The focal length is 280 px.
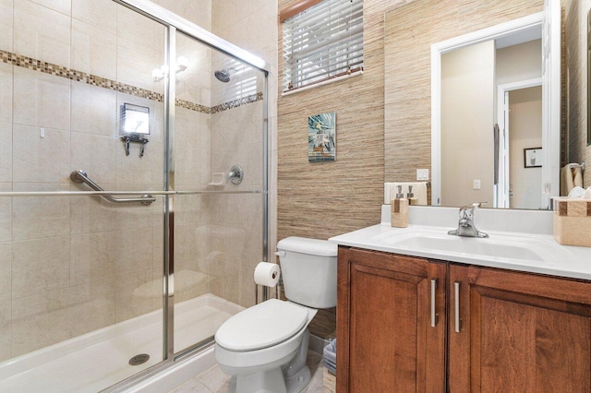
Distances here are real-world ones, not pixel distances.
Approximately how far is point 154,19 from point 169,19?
79 mm

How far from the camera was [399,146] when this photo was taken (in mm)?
1495

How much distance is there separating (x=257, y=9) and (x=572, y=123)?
2141 mm

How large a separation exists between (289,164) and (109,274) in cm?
141

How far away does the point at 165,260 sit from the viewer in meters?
1.72

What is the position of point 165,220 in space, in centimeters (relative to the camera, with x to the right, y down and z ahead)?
(-80, 15, 172)

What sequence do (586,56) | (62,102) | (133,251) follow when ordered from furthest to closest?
(133,251)
(62,102)
(586,56)

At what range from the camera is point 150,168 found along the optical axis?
5.69ft

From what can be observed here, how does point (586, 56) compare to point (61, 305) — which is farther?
point (61, 305)

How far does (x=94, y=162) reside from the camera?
67.5 inches

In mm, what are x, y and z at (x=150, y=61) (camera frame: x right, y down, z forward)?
(-926, -862, 1774)

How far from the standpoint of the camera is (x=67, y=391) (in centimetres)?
141

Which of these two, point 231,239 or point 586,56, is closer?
point 586,56

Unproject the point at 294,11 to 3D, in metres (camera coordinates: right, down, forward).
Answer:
(-0.01, -1.29, 1.94)

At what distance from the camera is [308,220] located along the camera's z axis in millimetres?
1882

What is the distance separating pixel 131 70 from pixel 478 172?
213cm

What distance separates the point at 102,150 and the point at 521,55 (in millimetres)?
2264

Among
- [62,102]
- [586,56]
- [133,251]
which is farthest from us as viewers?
[133,251]

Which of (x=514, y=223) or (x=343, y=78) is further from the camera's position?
(x=343, y=78)

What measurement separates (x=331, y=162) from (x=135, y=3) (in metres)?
1.37

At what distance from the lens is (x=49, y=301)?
164cm

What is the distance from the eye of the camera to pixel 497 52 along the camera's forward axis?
126cm

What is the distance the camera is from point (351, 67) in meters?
1.71
